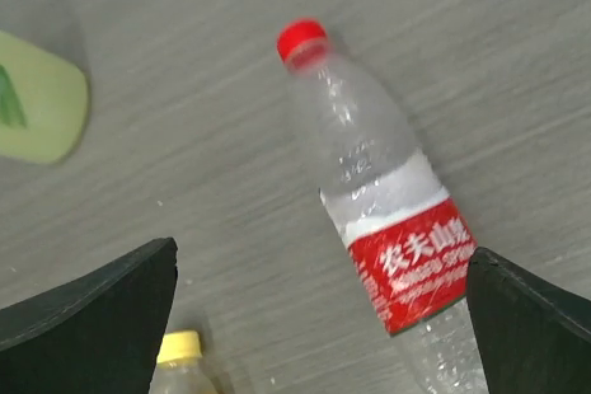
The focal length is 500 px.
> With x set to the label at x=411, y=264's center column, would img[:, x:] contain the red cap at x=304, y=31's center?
no
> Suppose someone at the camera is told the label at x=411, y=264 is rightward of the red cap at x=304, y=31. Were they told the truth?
yes
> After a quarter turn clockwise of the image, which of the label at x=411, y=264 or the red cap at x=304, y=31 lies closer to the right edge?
the red cap
